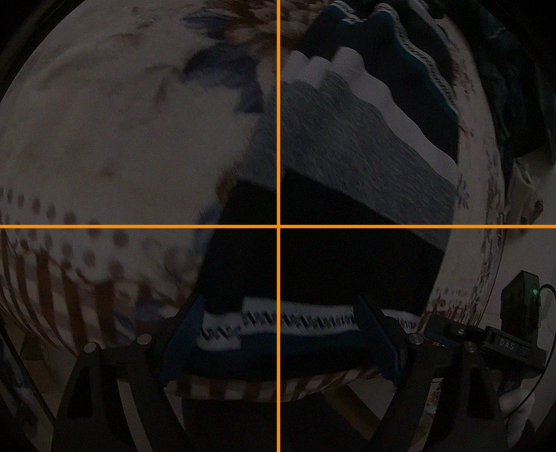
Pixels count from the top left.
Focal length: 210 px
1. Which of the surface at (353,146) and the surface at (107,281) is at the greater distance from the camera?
surface at (353,146)
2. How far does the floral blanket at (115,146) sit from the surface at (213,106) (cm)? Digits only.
6.5
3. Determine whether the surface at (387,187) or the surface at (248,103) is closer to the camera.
surface at (248,103)
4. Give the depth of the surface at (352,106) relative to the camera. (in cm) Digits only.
13.3
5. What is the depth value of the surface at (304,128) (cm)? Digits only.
12.4
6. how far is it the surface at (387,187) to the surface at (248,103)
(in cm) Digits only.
12.2
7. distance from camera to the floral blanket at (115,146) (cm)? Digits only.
9.0
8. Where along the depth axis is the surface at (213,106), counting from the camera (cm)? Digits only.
10.8
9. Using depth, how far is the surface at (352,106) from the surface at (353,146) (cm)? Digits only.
3.3
